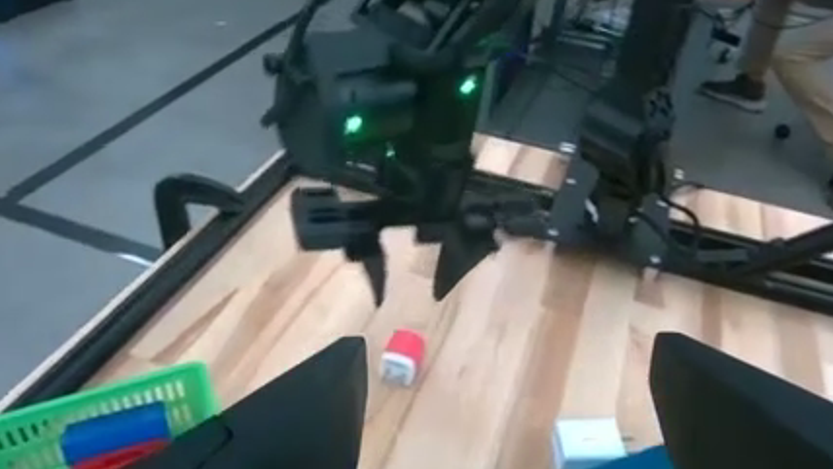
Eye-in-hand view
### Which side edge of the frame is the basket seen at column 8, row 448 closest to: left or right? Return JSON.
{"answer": "left"}

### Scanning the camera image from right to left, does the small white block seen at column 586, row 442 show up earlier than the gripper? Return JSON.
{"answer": "yes"}

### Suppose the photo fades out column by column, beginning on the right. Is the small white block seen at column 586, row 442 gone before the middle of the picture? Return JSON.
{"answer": "yes"}

